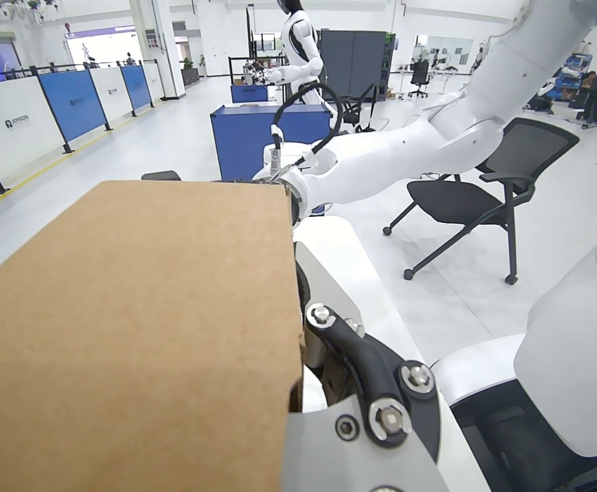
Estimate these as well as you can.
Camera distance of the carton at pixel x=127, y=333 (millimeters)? Approx. 61 mm
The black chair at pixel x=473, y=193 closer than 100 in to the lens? Yes
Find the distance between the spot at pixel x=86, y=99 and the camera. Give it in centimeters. Approx. 378.0 cm
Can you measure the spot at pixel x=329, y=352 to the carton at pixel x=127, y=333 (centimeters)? Approx. 5.7 cm
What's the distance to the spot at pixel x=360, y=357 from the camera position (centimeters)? Approx. 7.3 cm
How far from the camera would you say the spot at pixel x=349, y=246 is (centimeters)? Approx. 60.3 cm
